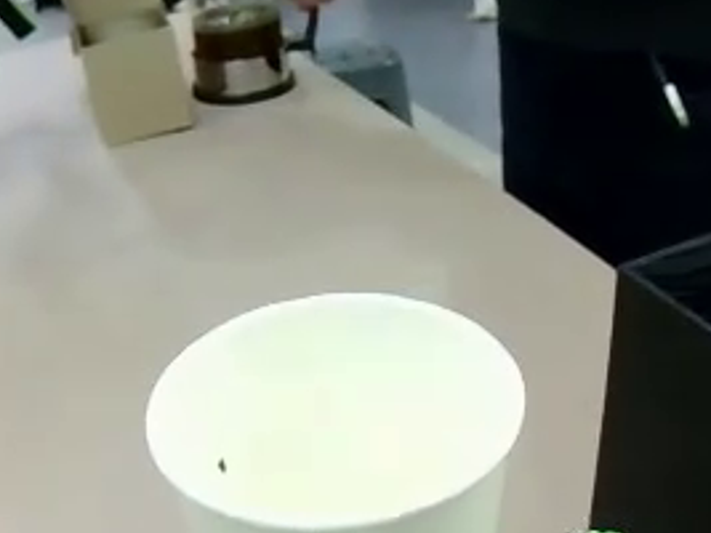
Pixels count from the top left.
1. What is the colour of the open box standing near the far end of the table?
Tan or light brown.
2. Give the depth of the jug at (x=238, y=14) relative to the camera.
0.870 m
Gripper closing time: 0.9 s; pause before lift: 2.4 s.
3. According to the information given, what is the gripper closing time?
0.9 s.
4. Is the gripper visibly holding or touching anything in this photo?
No gripper fingers can be clearly seen, so nothing is visibly being held or touched.
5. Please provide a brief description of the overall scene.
A large, pale round container with an open top is in the foreground on a light-coloured table. Farther back on the table are an open tan box and a brown, partly transparent vessel with a dark base. Dark objects occupy the right side of the view, and a bluish-grey floor is visible beyond the table.
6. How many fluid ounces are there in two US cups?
There are 16 US fluid ounces in two US cups.
